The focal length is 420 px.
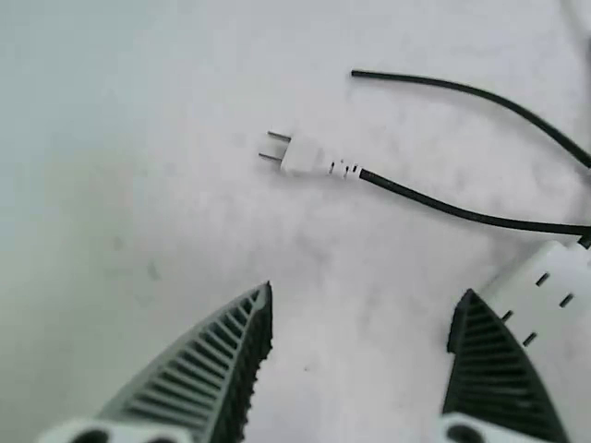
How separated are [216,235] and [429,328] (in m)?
0.102

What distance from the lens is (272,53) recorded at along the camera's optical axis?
0.210m

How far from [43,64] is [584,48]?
0.267 metres

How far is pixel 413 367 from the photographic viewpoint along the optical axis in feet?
0.575

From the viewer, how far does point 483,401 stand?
85 millimetres

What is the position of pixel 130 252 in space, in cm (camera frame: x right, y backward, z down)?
(-7.3, -20.0, 1.7)

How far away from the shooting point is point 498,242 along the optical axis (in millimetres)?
180

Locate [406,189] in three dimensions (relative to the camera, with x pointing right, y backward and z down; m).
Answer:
(0.053, -0.185, -0.012)

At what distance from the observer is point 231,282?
19.0cm

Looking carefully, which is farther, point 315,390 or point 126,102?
point 126,102

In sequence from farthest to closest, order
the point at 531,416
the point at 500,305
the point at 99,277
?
the point at 99,277 > the point at 500,305 > the point at 531,416

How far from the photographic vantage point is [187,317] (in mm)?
190

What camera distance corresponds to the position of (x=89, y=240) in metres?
0.204

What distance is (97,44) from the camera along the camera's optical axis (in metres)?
0.224

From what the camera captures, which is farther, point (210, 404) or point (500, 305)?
point (500, 305)

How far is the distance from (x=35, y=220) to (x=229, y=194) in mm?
99

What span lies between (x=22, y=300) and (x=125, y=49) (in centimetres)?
13.6

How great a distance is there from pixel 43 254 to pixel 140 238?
5.0cm

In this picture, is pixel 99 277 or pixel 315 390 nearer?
pixel 315 390

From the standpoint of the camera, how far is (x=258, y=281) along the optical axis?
0.621 feet

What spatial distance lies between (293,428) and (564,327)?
4.65 inches

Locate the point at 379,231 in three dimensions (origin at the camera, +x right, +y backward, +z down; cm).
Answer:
(4.2, -18.7, 0.7)

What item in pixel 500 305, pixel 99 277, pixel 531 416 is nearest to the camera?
pixel 531 416
